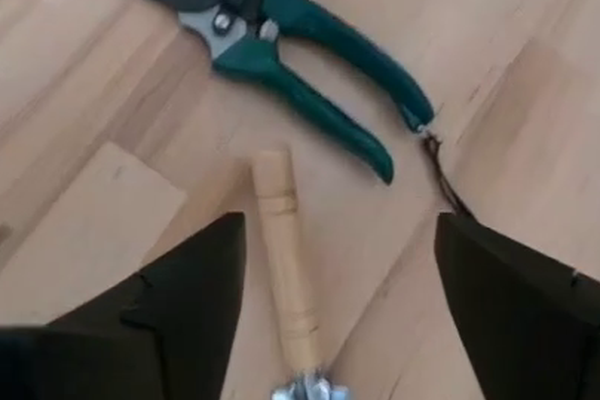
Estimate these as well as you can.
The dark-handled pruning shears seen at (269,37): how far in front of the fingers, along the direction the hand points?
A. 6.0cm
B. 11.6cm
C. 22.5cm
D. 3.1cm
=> B.
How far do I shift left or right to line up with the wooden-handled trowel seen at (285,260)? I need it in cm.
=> left 1.6cm
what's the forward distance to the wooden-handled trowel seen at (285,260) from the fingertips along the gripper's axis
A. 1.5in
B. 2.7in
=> B.
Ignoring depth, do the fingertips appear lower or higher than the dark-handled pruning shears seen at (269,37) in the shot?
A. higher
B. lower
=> B.
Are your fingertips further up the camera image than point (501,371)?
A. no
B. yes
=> B.
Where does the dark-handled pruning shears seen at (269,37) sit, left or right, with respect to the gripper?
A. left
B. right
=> A.
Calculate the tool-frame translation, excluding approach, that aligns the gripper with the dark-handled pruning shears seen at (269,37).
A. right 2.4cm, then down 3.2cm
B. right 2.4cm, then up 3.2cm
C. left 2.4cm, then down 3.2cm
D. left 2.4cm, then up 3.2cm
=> D.
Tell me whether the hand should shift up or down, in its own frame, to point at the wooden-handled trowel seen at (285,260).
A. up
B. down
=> B.
